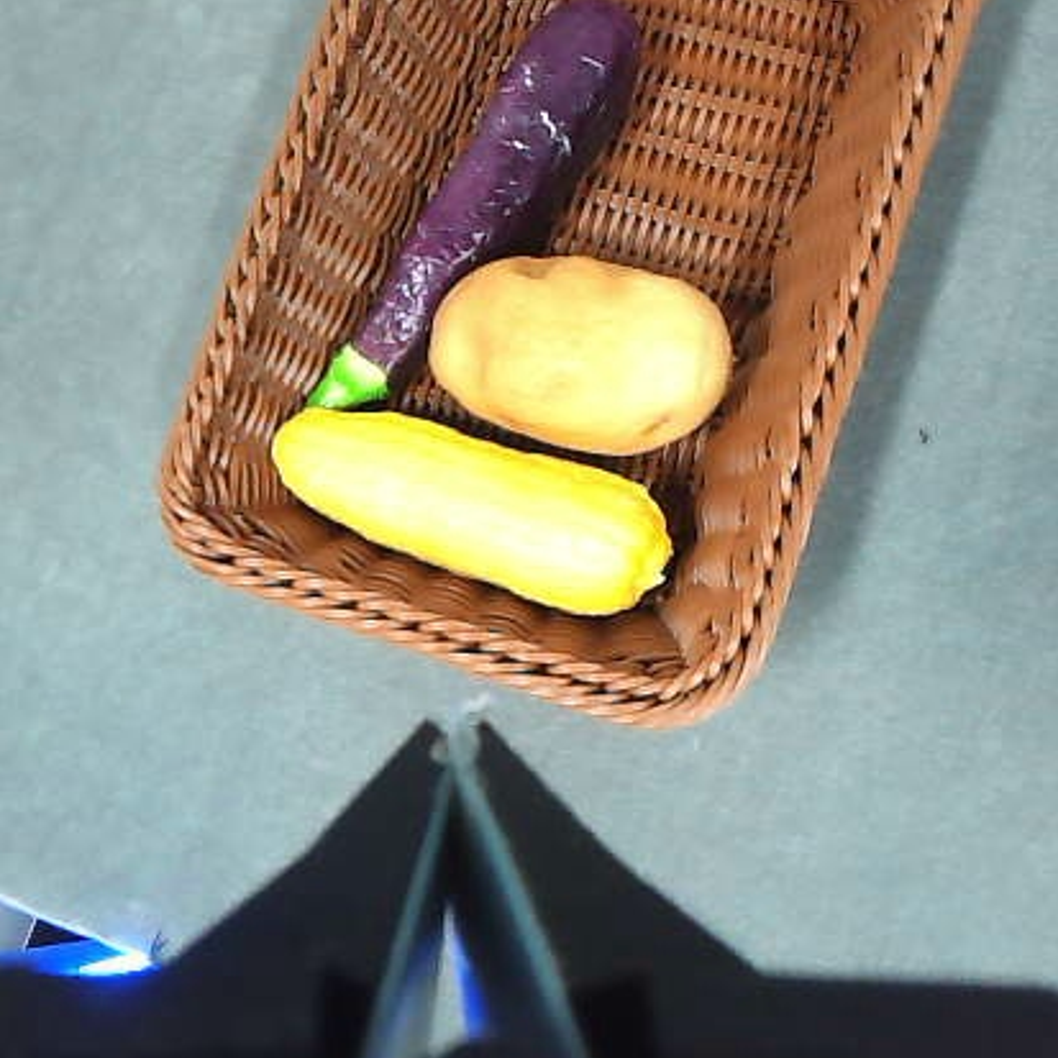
Input: Rotating the picture 90 degrees counterclockwise, which would sit farther right, the corn @ (559, 531) or the eggplant @ (559, 103)?
Output: the corn
Input: A horizontal line sweeps up the photo from the bottom edge. Which of the corn @ (559, 531) or the eggplant @ (559, 103) does it touch first?
Output: the corn
